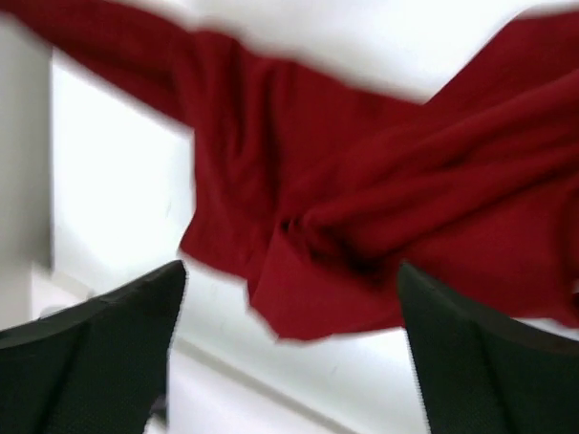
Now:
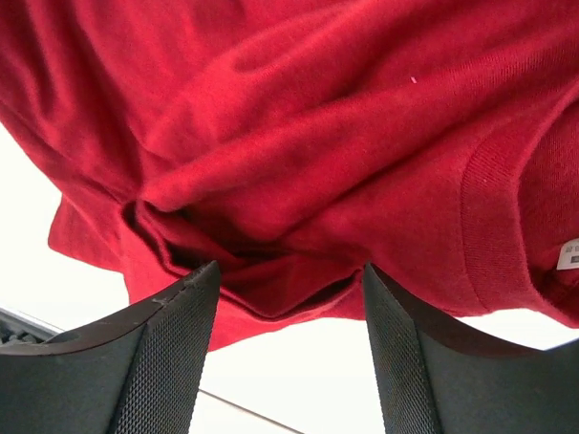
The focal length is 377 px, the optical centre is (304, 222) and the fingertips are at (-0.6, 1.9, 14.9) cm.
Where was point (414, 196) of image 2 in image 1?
[483, 233]
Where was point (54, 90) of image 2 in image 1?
[245, 145]
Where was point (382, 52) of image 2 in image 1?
[481, 144]
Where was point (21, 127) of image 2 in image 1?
[215, 167]
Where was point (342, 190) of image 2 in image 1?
[434, 227]
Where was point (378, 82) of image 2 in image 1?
[475, 161]
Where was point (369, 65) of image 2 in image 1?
[470, 150]
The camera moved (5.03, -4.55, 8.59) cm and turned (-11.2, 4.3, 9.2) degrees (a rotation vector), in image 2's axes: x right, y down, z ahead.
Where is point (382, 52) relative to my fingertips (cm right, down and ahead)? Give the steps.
Same point in image 1: (481, 144)
Lens distortion: small
Corrected for the turn = (481, 144) rotated by (11.2, -4.3, -9.2) degrees = (437, 40)
Parallax in x = 437 - 382 = 55 px
Pixels from centre = 437 - 304 = 133 px
Depth = (focal length * move right - pixels from centre * move ahead) / parallax = (377 * 5.03 - 133 * 8.59) / 55 = (1896.31 - 1142.47) / 55 = 753.84 / 55 = 13.7 cm
Right of the camera = (x - centre x) * depth / focal length = (382 - 304) * 13.7 / 377 = 2.8 cm
Down from the camera = (y - centre y) * depth / focal length = (52 - 222) * 13.7 / 377 = -6.2 cm
Offset = (right, down, depth) - fingertips = (2.8, -6.2, 13.7) - (-0.6, 1.9, 14.9) = (3.4, -8.1, -1.2) cm
Would the fingertips close on that exact spot? no
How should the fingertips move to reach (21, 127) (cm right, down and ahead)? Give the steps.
Same point in image 1: (215, 167)
Lens distortion: small
Corrected for the turn = (215, 167) rotated by (11.2, -4.3, -9.2) degrees = (165, 105)
Parallax in x = 165 - 21 = 144 px
Pixels from centre = 165 - 304 = -139 px
Depth = (focal length * move right - pixels from centre * move ahead) / parallax = (377 * 5.03 - (-139) * 8.59) / 144 = (1896.31 - (-1194.01)) / 144 = 3090.32 / 144 = 21.5 cm
Right of the camera ~ -16.4 cm
Down from the camera ~ -5.5 cm
Offset = (right, down, depth) - fingertips = (-16.4, -5.5, 21.5) - (-0.6, 1.9, 14.9) = (-15.8, -7.4, 6.6) cm
Would the fingertips close on that exact spot? no
